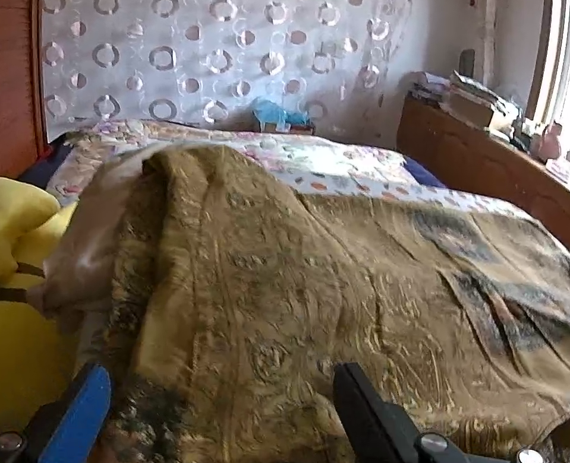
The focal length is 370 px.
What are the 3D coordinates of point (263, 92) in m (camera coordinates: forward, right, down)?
(2.095, -0.106, -0.829)

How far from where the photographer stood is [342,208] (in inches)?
14.97

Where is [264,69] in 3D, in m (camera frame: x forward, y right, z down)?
(2.024, -0.085, -0.958)

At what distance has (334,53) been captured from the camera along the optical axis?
2050mm

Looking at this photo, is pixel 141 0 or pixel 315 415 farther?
pixel 141 0

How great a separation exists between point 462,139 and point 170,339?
2.10 meters

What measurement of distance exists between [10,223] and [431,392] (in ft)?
1.44

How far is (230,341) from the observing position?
173 millimetres

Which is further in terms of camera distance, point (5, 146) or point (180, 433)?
point (5, 146)

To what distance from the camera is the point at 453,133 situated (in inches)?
76.39

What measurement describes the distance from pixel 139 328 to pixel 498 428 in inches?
7.77

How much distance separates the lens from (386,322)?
0.22 m

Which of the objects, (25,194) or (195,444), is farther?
(25,194)

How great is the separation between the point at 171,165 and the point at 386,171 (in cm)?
127.8

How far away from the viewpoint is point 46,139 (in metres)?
1.06

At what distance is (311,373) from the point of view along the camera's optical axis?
0.17 meters

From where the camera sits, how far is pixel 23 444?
55mm
